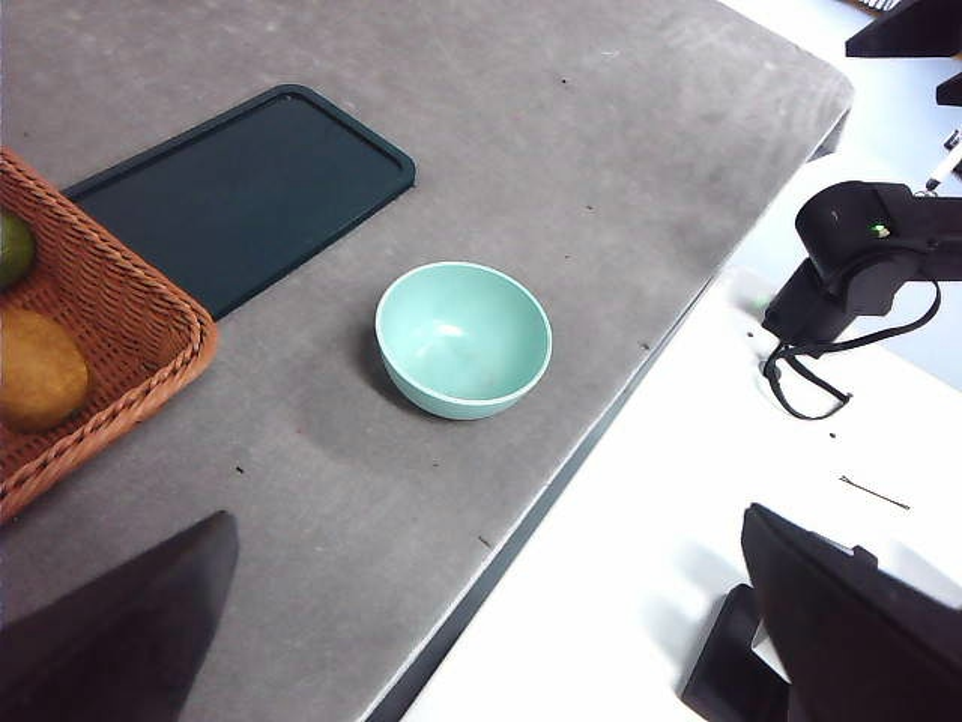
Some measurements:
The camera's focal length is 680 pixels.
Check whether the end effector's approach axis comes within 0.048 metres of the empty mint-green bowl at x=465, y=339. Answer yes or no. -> No.
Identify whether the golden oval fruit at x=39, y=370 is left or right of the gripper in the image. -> Left.
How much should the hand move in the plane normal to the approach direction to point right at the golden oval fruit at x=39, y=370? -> 0.249 metres left; 0.065 metres down.
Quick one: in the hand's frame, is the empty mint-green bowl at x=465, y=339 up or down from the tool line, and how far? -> 0.094 metres down.
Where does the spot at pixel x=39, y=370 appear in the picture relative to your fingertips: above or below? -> Above.
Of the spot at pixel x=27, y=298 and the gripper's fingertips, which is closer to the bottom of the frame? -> The gripper's fingertips.
